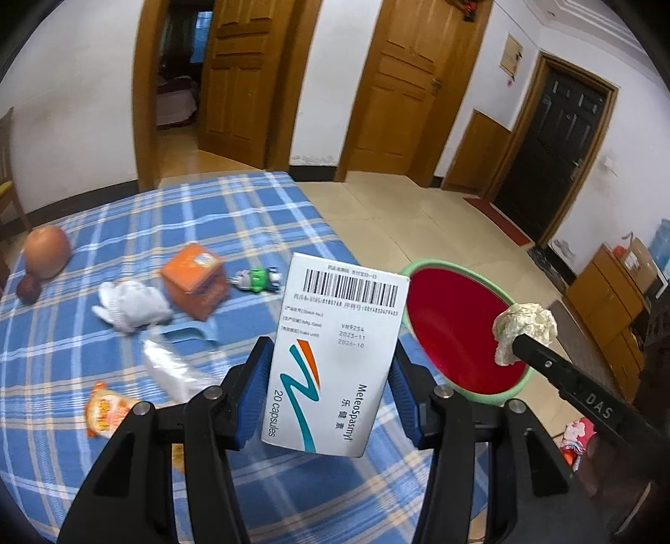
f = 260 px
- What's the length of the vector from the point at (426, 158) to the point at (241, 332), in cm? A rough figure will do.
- ~233 centimeters.
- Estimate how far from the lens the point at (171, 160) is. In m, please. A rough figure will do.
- ~1.68 meters.
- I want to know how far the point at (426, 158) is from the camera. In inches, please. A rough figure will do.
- ~80 inches.
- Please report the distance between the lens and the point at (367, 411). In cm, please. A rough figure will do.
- ~10 centimeters.
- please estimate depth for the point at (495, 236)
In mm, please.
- ~1850 millimeters.
